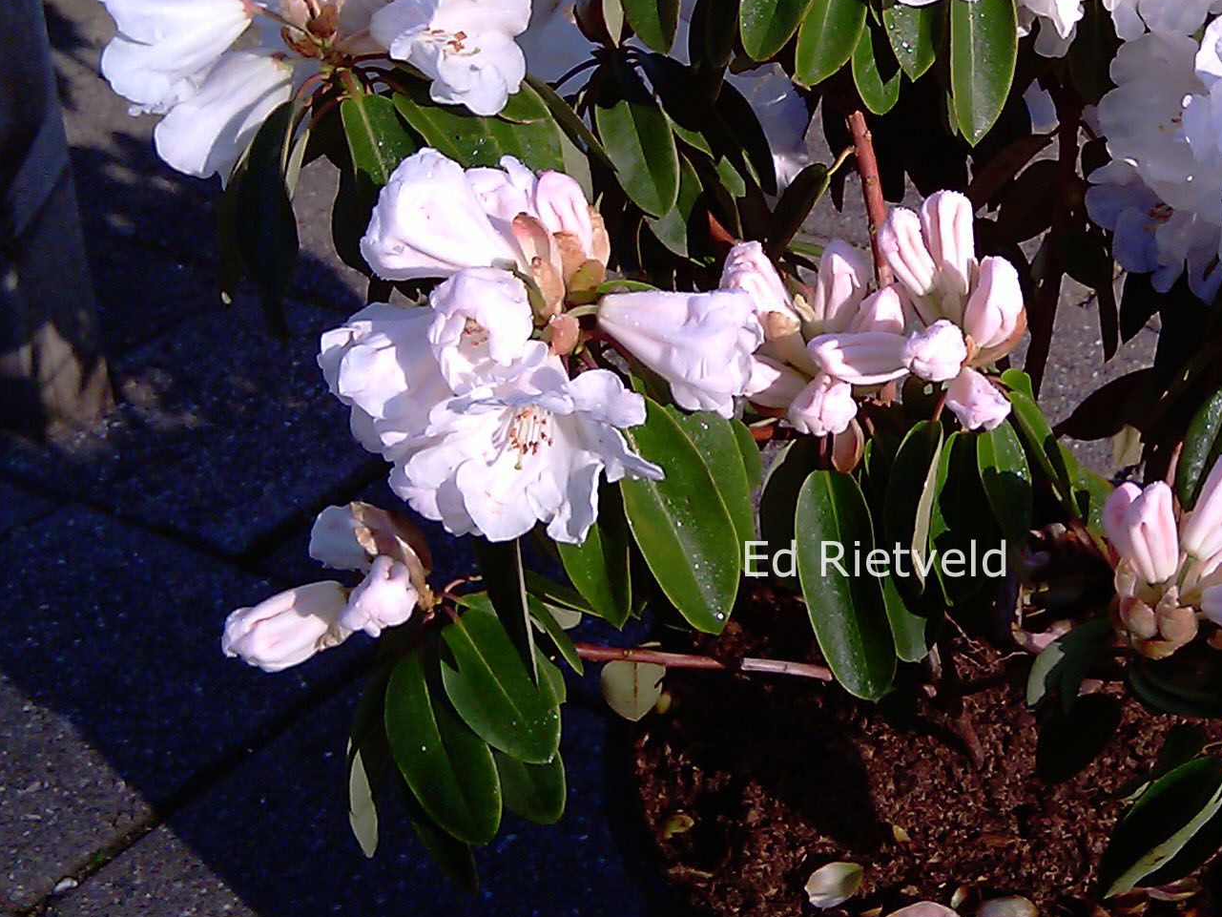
The width across the plant stem at x=707, y=662 works out to 6 mm.
The camera sees the plant stem at x=707, y=662 at a depth of 1023 mm.
